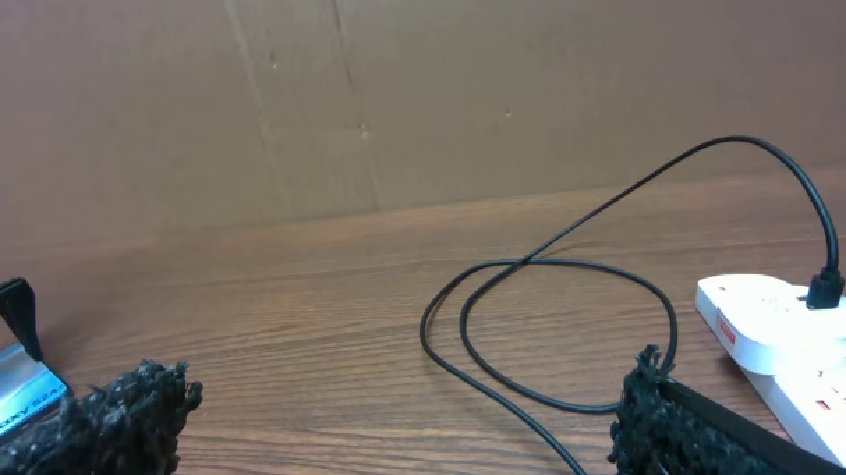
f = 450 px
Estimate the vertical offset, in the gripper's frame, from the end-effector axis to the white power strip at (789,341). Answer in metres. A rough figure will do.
down: 0.09 metres

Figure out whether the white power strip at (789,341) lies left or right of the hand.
right

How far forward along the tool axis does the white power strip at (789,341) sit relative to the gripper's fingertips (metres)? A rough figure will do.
0.13 metres

